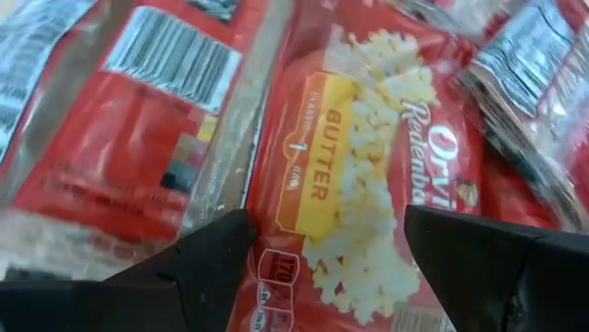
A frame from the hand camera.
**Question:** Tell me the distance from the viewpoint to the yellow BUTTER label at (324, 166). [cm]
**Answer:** ~12.2 cm

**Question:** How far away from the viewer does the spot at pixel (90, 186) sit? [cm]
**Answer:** ~10.0 cm

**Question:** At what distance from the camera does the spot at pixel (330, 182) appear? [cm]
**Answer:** ~12.1 cm

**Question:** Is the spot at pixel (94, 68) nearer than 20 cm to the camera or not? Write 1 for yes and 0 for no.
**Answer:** 1

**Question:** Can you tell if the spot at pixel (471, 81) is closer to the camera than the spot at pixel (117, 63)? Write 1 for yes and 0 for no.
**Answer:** 0

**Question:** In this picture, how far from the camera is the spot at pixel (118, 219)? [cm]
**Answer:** ~10.3 cm

